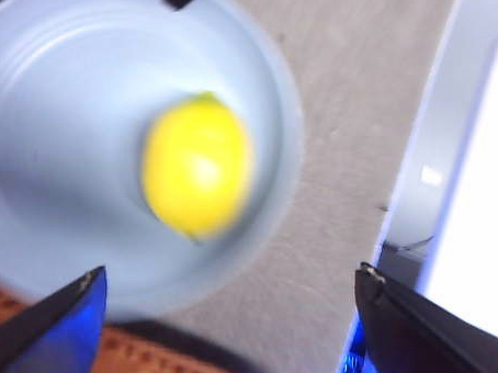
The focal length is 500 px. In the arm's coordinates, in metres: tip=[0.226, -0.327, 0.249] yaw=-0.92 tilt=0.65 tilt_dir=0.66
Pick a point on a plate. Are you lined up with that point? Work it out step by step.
Plate: at (67, 31)
Going straight down, the gripper lands at: (237, 314)
Error right in the picture: about -0.102 m
Error up in the picture: about 0.163 m
Picture right, in the arm's axes = (cos(yaw), sin(yaw)) = (cos(-0.92), sin(-0.92)) = (0.606, -0.796)
Picture up, in the arm's axes = (-sin(yaw), cos(yaw)) = (0.796, 0.606)
Move = error right * picture right + error up * picture up = -0.102 * (0.606, -0.796) + 0.163 * (0.796, 0.606) = (0.068, 0.180) m
New position = tip + move = (0.226, -0.327) + (0.068, 0.180) = (0.294, -0.147) m
Distance to move = sqrt(0.068^2 + 0.180^2) = 0.192 m
Lined up (within 0.02 m)? 0.192 >= 0.02, so no
